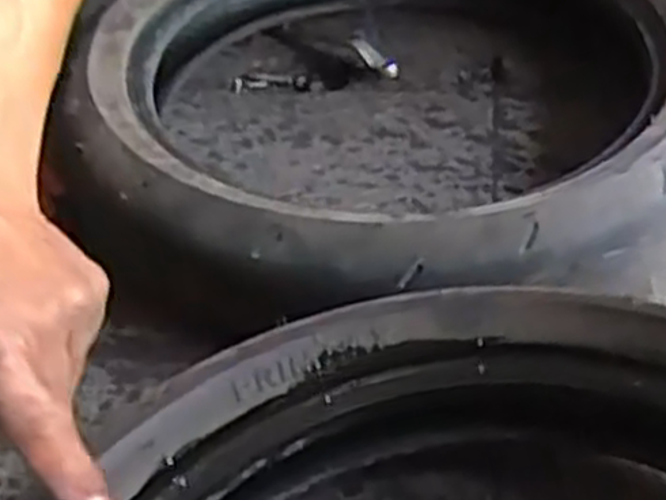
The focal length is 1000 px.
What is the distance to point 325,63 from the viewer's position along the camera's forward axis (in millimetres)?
856

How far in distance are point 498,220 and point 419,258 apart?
49mm

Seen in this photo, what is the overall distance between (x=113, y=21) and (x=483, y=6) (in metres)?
0.304

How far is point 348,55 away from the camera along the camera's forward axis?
33.59 inches

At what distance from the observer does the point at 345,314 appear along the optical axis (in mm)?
479

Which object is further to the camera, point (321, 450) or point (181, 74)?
point (181, 74)

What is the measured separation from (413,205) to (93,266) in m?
0.289

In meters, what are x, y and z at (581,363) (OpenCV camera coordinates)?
(0.114, 0.052, 0.455)

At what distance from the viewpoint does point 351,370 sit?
465 mm

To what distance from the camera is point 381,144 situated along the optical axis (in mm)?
750

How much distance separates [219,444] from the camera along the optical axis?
44.9 centimetres

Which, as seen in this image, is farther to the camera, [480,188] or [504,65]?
[504,65]

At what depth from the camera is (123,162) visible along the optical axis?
1.977 ft

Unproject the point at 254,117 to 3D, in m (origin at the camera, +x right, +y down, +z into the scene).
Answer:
(-0.061, -0.104, 0.800)

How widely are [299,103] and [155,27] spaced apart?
0.400 feet

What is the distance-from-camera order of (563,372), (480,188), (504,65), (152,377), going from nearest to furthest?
(563,372) → (152,377) → (480,188) → (504,65)

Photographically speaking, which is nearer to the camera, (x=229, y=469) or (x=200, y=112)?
(x=229, y=469)

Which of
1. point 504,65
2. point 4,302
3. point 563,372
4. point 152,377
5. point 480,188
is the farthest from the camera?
point 504,65

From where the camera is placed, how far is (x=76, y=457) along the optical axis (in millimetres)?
399

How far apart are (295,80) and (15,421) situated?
0.498m

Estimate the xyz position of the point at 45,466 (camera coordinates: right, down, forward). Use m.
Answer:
(-0.108, 0.082, 0.394)

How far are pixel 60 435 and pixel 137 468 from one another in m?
0.050

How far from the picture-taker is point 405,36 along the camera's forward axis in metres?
0.856
